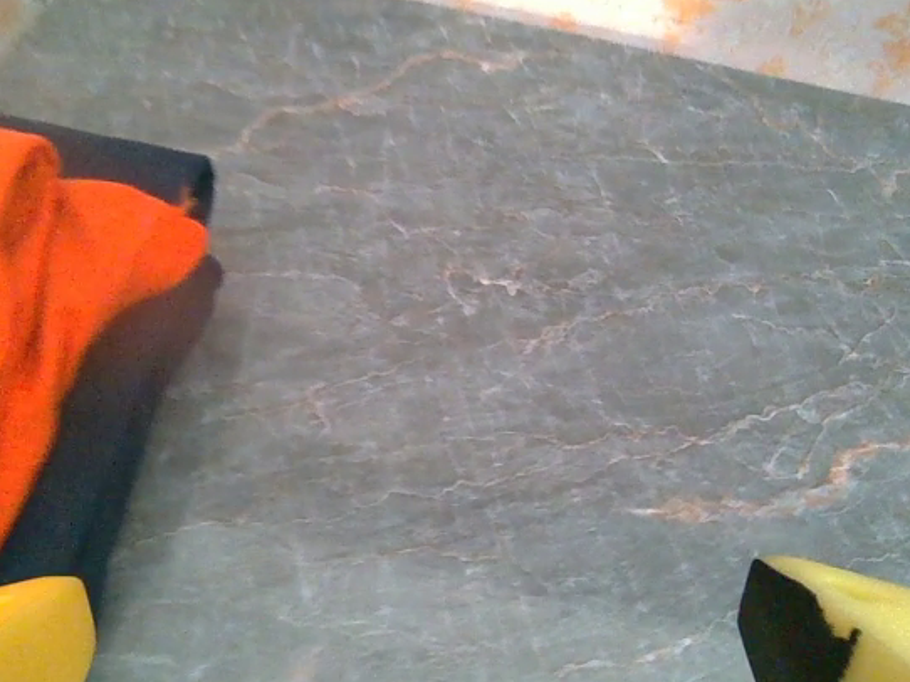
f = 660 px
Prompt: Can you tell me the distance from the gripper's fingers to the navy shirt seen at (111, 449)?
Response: Close to 5.7 in.

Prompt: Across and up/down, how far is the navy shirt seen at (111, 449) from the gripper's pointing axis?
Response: You'd move 3.7 in to the left and 1.8 in down.

